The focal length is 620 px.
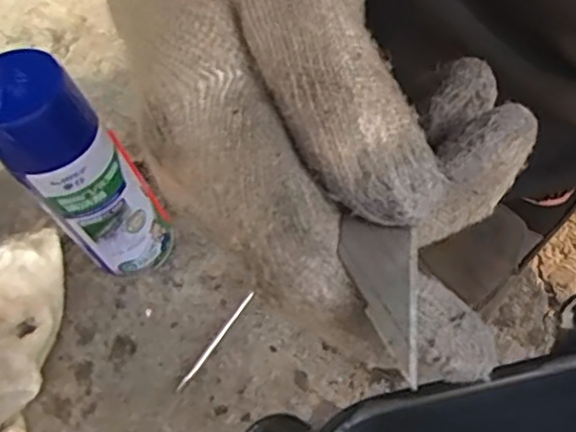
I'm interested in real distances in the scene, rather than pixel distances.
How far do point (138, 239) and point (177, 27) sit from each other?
0.363m

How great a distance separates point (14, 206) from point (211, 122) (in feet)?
1.687

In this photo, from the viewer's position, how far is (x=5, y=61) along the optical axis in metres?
0.402

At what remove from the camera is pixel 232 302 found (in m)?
0.519

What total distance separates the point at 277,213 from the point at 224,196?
1.4cm

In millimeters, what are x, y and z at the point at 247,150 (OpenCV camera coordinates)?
(-9, -15, 144)

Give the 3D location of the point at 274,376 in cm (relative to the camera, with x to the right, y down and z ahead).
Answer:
(-0.8, 12.2, 47.5)

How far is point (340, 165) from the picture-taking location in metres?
0.143

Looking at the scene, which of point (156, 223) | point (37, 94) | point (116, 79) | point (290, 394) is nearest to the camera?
point (37, 94)

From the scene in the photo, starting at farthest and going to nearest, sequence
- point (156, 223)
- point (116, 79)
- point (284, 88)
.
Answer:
point (116, 79)
point (156, 223)
point (284, 88)

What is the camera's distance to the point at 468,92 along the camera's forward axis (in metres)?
0.175

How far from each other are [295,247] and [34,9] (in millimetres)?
723

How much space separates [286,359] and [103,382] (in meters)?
0.141

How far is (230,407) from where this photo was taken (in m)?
0.466

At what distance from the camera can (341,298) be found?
0.427 ft

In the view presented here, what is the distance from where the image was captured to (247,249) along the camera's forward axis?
138mm

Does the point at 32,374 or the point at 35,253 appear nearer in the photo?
the point at 32,374

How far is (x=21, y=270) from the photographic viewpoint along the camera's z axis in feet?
1.748

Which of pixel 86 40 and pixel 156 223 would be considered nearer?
pixel 156 223

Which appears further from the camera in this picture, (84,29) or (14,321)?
(84,29)

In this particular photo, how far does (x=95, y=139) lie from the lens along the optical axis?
42.2cm

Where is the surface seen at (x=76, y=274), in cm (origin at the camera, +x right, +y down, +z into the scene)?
(-17.4, 4.9, 55.4)

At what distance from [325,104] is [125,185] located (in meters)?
0.342
